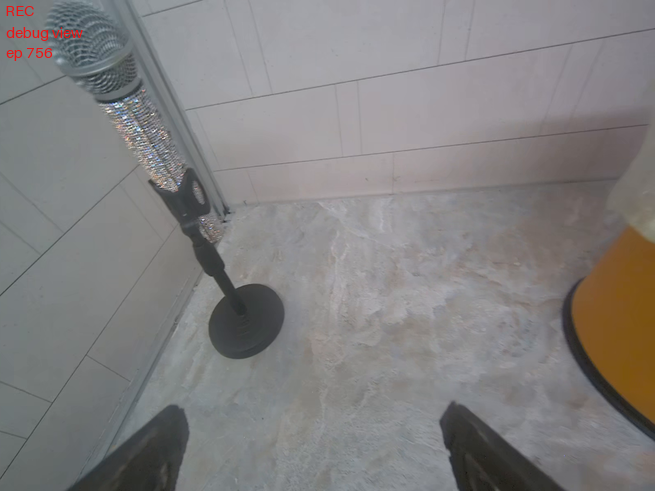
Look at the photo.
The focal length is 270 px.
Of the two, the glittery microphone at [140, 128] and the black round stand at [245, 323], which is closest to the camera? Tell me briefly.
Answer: Should be the glittery microphone.
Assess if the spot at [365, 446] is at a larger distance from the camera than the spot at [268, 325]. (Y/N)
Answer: N
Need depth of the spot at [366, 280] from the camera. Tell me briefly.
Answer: 416 mm from the camera.
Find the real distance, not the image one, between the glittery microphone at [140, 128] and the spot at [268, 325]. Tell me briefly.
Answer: Best guess: 257 mm.
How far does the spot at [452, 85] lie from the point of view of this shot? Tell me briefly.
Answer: Roughly 449 mm.
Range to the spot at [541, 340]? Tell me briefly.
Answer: 321 mm, roughly.
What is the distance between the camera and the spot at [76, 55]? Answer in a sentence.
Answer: It's about 170 mm away.
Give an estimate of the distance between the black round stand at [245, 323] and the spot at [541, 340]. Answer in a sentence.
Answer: It comes to 365 mm.
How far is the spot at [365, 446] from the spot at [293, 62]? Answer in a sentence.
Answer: That's roughly 501 mm.
